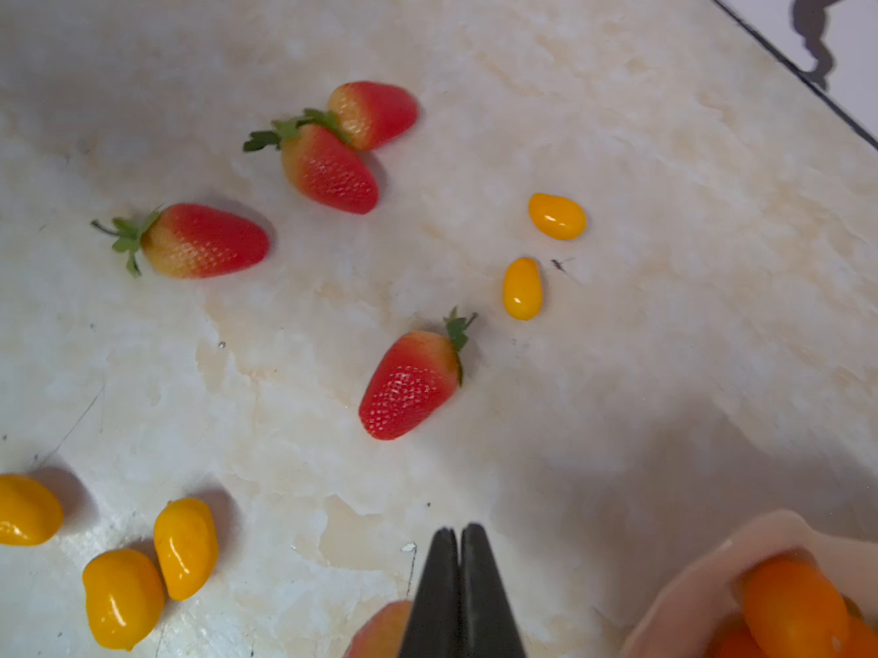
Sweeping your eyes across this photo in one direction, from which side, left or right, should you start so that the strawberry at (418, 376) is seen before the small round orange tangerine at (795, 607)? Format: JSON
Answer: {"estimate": "left"}
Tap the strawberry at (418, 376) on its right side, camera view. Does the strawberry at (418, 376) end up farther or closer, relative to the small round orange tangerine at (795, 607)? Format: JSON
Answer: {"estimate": "farther"}
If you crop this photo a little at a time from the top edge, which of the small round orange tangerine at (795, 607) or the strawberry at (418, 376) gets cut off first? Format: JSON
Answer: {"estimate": "the strawberry"}
